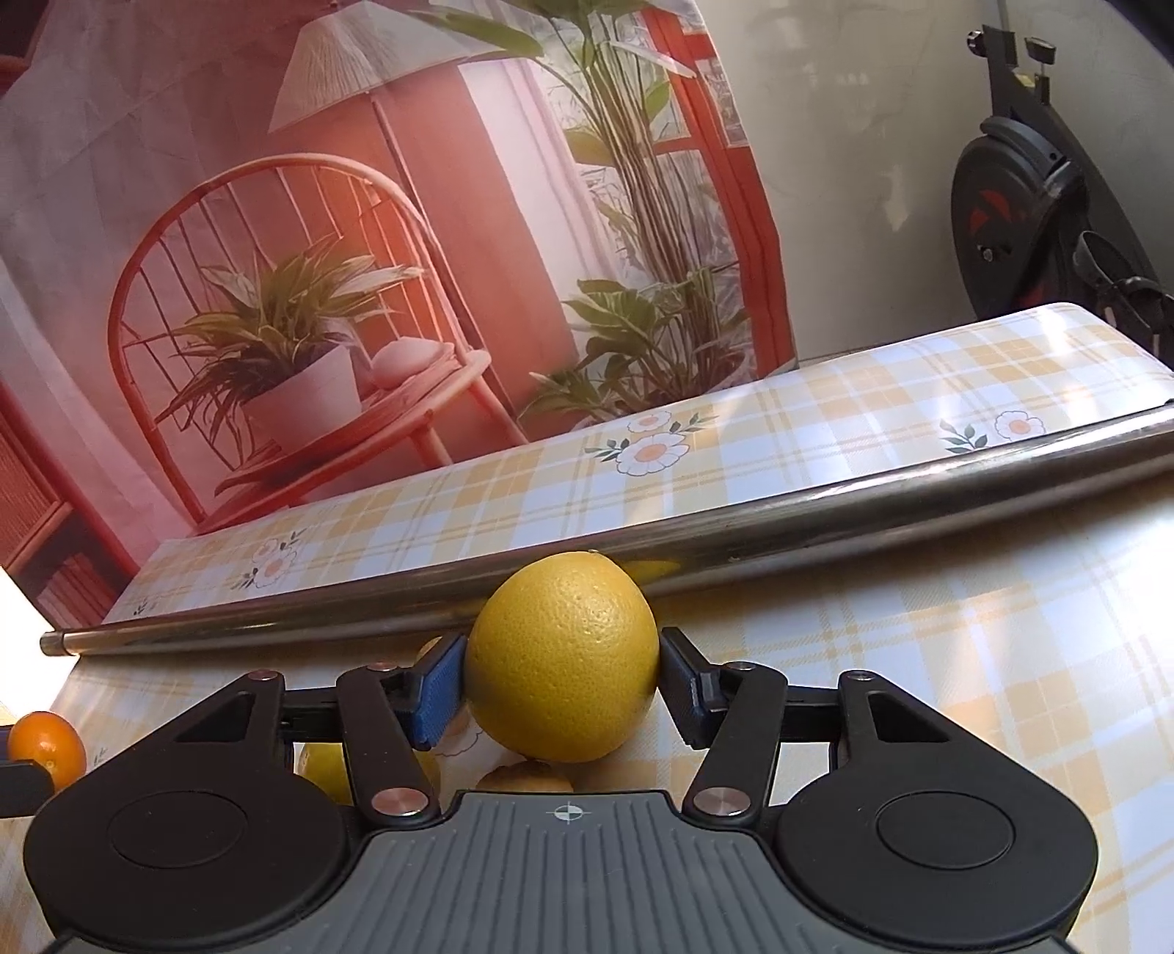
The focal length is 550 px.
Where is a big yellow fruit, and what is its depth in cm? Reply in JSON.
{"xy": [560, 657], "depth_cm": 11.4}
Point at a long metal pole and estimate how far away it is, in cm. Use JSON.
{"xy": [866, 514], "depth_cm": 15.9}
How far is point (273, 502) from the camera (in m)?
0.598
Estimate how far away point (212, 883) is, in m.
0.036
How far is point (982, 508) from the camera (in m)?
0.145
